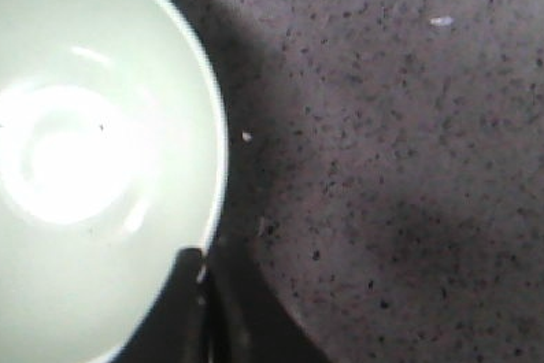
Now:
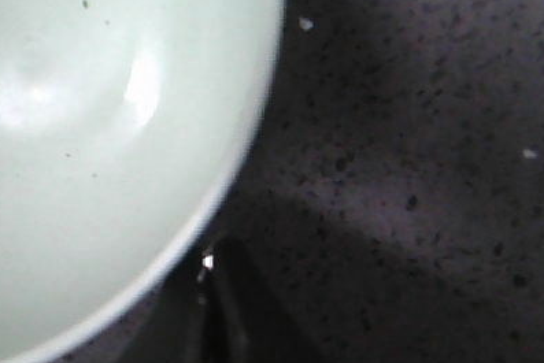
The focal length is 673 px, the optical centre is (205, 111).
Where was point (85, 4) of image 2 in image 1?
[101, 128]
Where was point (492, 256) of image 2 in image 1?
[366, 290]
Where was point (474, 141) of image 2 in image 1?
[355, 215]
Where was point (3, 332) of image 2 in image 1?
[59, 348]
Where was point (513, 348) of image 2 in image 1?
[379, 349]
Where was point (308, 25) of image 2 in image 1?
[248, 137]
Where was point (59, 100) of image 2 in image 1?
[82, 189]
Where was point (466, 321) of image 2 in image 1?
[350, 332]
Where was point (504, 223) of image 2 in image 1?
[374, 269]
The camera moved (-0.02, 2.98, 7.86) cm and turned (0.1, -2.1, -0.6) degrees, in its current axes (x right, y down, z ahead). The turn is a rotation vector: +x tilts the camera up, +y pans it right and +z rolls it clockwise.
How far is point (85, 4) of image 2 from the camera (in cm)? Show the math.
In image 1: (101, 128)
Lens distortion: small
With the camera's turn undone = (101, 128) rotated by (-0.1, 2.1, 0.6) degrees = (126, 128)
Disparity in y = 128 - 4 = 124 px
Pixels from centre = 128 - 111 = 17 px
Depth = (focal length × move down - pixels from centre × move ahead) / disparity = (673 × 2.98 - 17 × 7.86) / 124 = (2005.54 - 133.62) / 124 = 1871.92 / 124 = 15.1 cm
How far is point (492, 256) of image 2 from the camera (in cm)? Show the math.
In image 1: (366, 290)
Lens distortion: small
With the camera's turn undone = (366, 290) rotated by (-0.1, 2.1, 0.6) degrees = (390, 295)
Disparity in x = 390 - 492 = -102 px
Pixels from centre = 390 - 205 = 185 px
Depth = (focal length × move right - pixels from centre × move ahead) / disparity = (673 × (-0.02) - 185 × 7.86) / (-102) = (-13.46 - 1454.1) / (-102) = -1467.56 / (-102) = 14.4 cm
